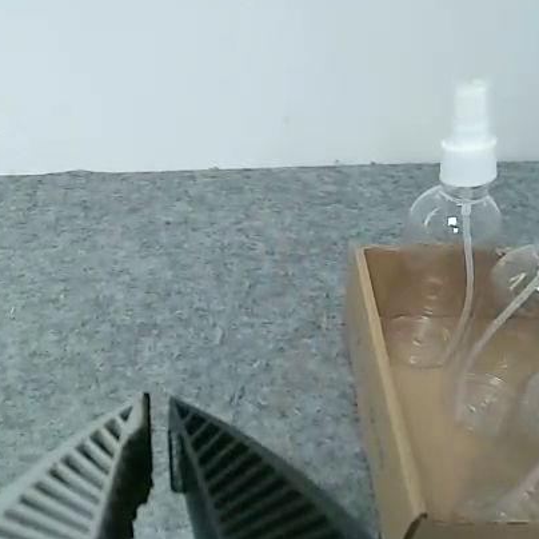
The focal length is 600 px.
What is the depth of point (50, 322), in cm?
35.8
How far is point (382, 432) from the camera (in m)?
0.256
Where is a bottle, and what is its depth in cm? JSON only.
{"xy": [454, 220], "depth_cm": 27.6}
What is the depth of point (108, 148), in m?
0.471
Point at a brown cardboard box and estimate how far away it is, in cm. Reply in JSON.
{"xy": [392, 411], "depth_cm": 24.6}
